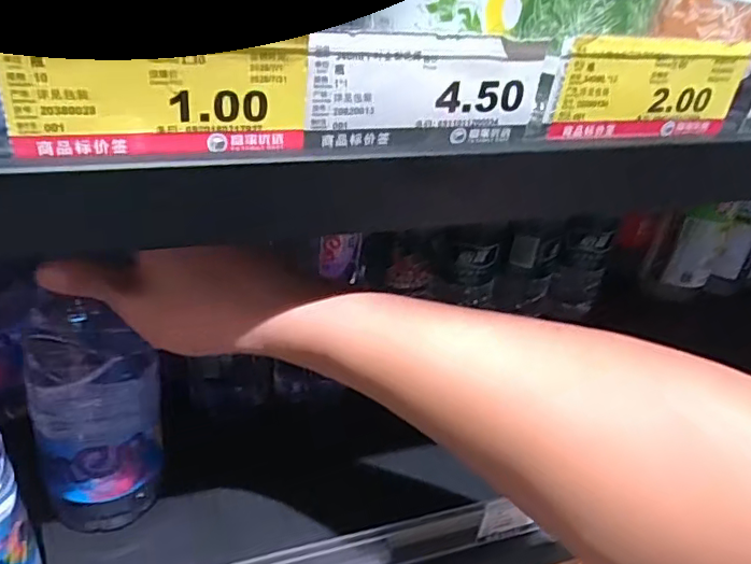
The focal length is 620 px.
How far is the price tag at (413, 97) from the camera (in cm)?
22.3
